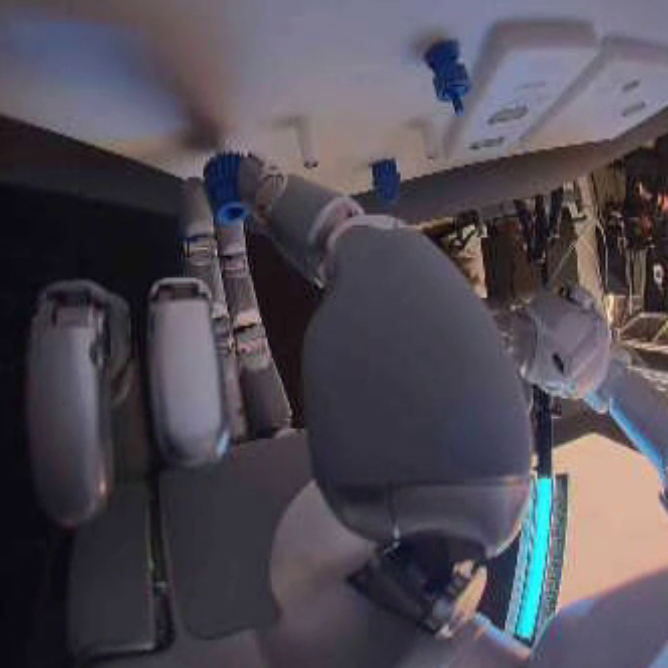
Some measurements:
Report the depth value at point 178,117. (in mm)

I'd estimate 77 millimeters.

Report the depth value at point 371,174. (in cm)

Somewhere near 20.0 centimeters.

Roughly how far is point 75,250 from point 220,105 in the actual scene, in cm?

Estimated: 12.0 centimeters.

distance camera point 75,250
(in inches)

About 4.3 inches.

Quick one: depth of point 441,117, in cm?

The depth is 12.8 centimeters.

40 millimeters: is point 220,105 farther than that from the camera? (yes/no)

Yes

